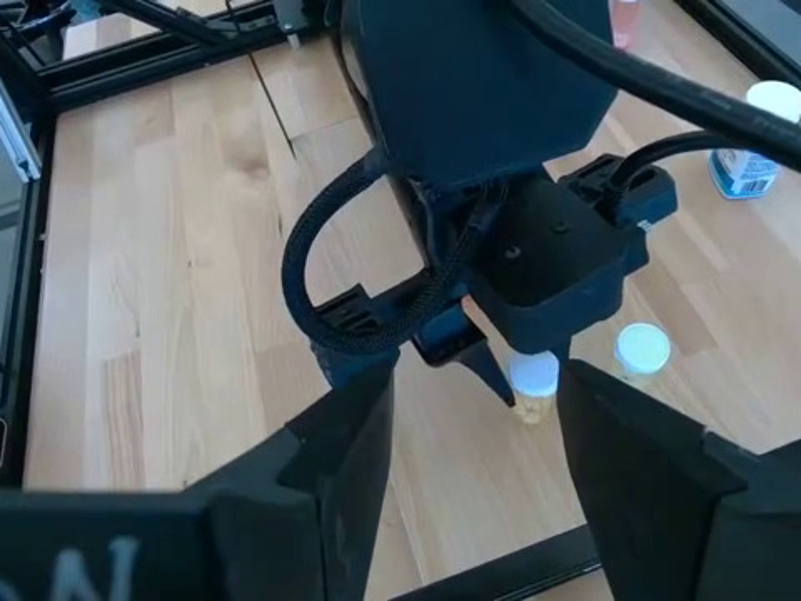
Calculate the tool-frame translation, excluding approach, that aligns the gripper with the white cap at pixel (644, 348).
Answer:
0.104 m right; 0.068 m down
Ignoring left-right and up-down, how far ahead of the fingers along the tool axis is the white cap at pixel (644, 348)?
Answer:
0.159 m
